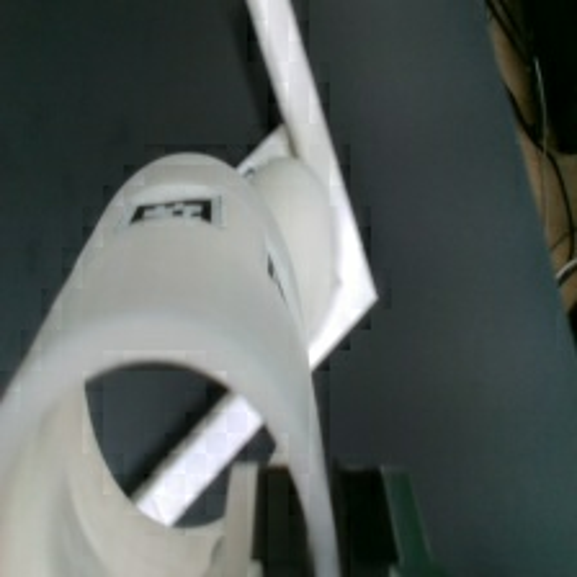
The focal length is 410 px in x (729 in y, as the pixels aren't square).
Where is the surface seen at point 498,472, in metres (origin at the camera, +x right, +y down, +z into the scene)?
(0.186, 0.096, 0.370)

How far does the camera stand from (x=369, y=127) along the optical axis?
0.344 m

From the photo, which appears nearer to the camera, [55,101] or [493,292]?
[55,101]

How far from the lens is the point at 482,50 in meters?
0.357

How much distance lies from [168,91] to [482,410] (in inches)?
12.18

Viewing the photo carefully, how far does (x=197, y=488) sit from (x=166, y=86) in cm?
17.4

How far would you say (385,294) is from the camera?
350mm

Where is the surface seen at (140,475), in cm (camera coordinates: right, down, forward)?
(-12.0, 8.5, 32.2)

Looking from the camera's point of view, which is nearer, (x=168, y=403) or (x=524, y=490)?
(x=168, y=403)

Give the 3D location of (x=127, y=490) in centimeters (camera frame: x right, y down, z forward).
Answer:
(-13.0, 9.1, 32.1)

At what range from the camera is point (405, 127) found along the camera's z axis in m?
0.349

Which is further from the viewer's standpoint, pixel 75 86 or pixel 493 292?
pixel 493 292

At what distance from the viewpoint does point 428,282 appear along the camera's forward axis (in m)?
0.355

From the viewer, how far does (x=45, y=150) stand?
1.004 ft

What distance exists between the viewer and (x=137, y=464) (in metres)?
0.322

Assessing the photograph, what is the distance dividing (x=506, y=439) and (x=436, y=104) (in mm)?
181

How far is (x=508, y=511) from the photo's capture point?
372 mm

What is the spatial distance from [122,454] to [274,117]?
19.3 centimetres

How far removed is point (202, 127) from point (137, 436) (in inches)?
5.76

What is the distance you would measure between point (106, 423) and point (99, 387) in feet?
0.055

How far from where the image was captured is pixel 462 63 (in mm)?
354
